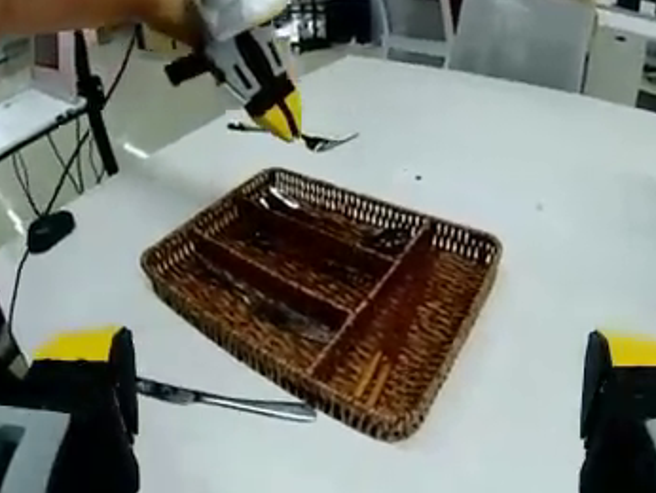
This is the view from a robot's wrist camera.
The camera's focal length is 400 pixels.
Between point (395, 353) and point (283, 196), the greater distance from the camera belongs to point (283, 196).
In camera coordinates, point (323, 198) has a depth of 561 mm.
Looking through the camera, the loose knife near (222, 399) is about 363 mm away.
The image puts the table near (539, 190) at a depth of 571 mm.
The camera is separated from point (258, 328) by 421 mm.
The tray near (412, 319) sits 414 mm from the camera.
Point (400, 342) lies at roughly 394 mm from the camera.
